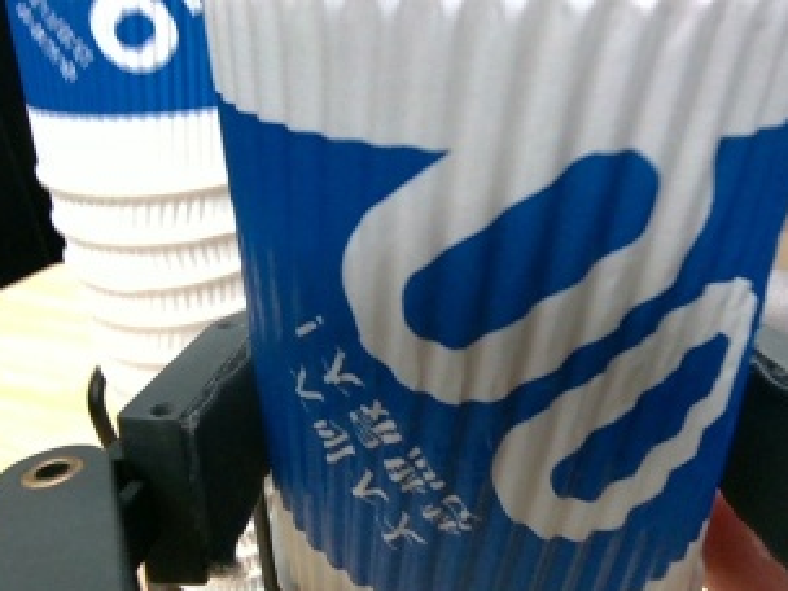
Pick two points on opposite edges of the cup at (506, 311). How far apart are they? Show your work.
Real size ≈ 5.4 cm
Opposite edges: (252, 311), (760, 311)
Size in the image = 760 - 252 = 508 px
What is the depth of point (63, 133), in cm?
16.5
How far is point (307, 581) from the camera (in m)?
0.074
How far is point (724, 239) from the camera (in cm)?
5.1
